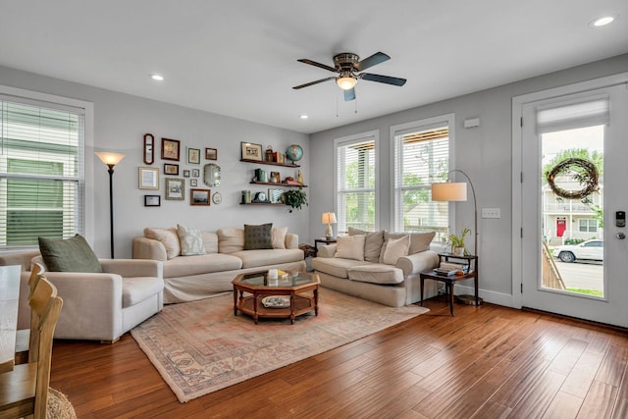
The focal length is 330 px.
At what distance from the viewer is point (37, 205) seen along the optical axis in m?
3.93

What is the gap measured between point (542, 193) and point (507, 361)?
2.11 metres

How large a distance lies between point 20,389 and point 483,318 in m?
3.80

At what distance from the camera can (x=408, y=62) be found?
3.45m

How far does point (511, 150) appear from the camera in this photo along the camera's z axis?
3975 mm

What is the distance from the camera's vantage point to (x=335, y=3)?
2459mm

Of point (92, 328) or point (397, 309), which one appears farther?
point (397, 309)

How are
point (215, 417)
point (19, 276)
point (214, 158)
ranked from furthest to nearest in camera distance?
point (214, 158)
point (19, 276)
point (215, 417)

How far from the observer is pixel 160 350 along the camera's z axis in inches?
106

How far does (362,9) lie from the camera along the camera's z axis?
8.30 feet

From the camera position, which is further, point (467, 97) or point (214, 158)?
point (214, 158)

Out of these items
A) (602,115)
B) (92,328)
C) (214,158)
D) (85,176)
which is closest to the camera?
(92,328)

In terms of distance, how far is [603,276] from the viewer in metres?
3.36

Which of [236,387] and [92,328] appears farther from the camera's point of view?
[92,328]

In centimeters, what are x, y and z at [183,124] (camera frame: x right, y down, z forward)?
(-198, -130, 504)

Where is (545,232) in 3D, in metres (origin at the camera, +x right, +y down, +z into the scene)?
(2.62, 0.26, 3.75)

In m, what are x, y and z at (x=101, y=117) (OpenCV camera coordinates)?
(-2.75, -1.20, 4.29)

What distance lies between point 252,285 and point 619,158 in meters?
3.84

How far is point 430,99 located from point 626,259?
112 inches

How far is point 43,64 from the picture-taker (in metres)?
3.55

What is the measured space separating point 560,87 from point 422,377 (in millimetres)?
3437

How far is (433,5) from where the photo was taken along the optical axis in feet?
8.13

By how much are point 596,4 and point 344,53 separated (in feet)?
6.34
